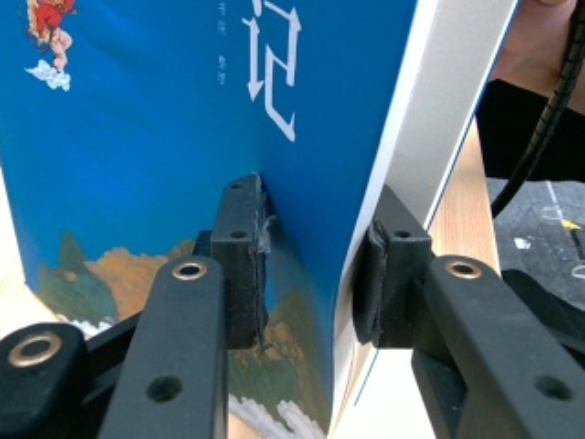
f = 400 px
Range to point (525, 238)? 128.4 centimeters
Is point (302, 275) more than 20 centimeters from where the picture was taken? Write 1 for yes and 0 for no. 0
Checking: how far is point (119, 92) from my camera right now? 13.4 centimeters
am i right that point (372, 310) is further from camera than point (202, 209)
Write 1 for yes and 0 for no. 0
